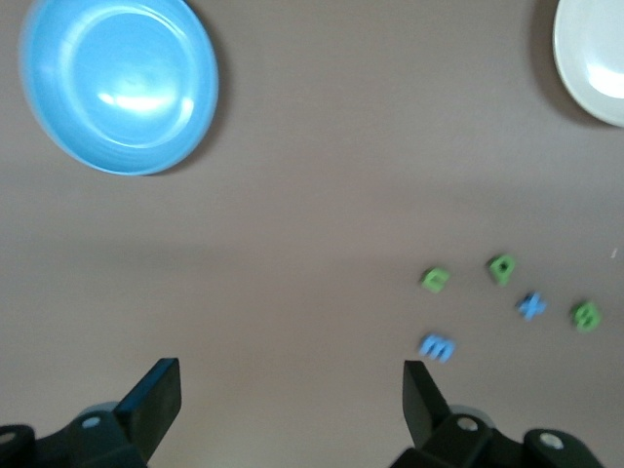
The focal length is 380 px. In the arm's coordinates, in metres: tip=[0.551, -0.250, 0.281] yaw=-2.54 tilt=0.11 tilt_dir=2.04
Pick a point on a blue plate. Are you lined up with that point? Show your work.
Blue plate: at (120, 78)
Going straight down, the gripper lands at: (309, 243)
Gap right in the picture: about -0.197 m
Gap up in the picture: about 0.188 m
Picture right, in the arm's axes = (cos(yaw), sin(yaw)) = (cos(-2.54), sin(-2.54)) = (-0.824, -0.566)
Picture up, in the arm's axes = (-sin(yaw), cos(yaw)) = (0.566, -0.824)
Move = gap right * picture right + gap up * picture up = -0.197 * (-0.824, -0.566) + 0.188 * (0.566, -0.824) = (0.269, -0.043) m
Goal = tip + move = (0.551, -0.250) + (0.269, -0.043) = (0.820, -0.293) m
Distance to move = sqrt(0.269^2 + (-0.043)^2) = 0.272 m
Lined up (within 0.02 m)? 0.272 >= 0.02, so no
